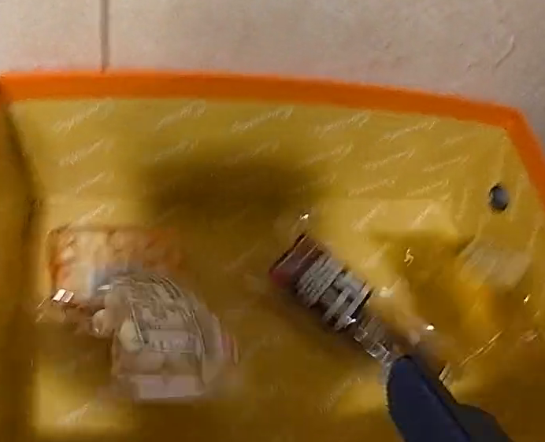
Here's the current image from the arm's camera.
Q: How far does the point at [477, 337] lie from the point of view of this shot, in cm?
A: 33.0
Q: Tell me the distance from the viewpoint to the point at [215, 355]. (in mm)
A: 204
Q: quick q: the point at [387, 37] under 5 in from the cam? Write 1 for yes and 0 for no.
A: 0
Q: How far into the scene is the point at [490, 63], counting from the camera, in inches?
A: 10.6
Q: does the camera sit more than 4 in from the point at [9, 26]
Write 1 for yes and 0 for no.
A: 1
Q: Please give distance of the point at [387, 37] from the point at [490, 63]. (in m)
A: 0.079
